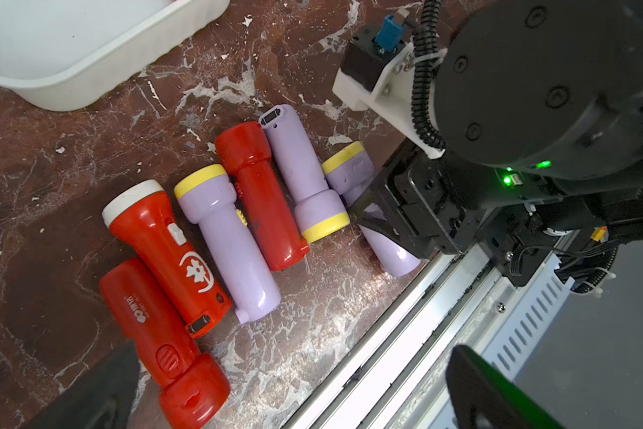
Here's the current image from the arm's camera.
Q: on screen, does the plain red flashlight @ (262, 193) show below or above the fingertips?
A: above
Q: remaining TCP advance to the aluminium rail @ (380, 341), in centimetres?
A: 14.3 cm
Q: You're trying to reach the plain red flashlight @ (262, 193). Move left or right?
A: left
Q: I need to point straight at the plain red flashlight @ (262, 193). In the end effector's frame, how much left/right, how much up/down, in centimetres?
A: left 2.3 cm and down 4.4 cm
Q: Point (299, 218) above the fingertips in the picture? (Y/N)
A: Y
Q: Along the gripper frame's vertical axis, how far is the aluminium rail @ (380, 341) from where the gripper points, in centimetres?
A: down 17.5 cm
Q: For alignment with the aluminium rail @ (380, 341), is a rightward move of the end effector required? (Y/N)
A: Y
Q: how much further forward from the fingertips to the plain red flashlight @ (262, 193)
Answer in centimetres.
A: 17.7 cm
